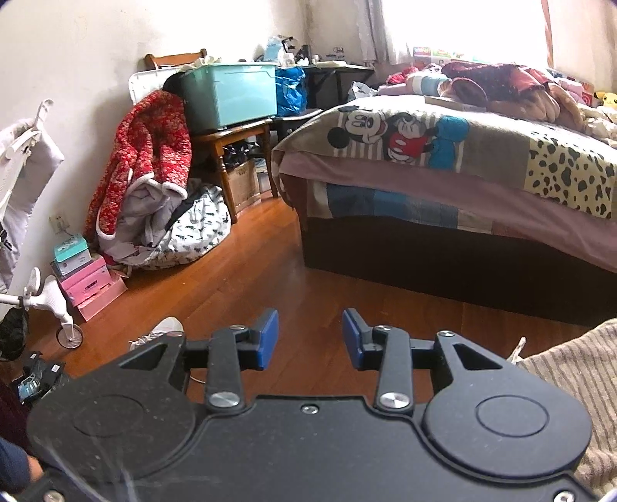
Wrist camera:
<question>Based on this photo, what's the distance between the spot at pixel [317, 84] and the spot at pixel [192, 187] (metres)? Round it.</question>
<answer>1.1</answer>
<question>How far off is the spot at pixel [192, 187] from whoever took this picture (metres)? Round it.</question>
<answer>1.2</answer>
<question>how far the spot at pixel [63, 251] from the spot at pixel [164, 35]
Use metres. Round it.</question>
<answer>1.2</answer>
<question>Out of the spot at pixel [63, 251] and the spot at pixel [225, 40], which one is the farther away?</question>
<answer>spot at pixel [225, 40]</answer>
<question>Which one is less deep in the scene, the spot at pixel [164, 35] or the spot at pixel [461, 43]?</question>
<answer>spot at pixel [164, 35]</answer>
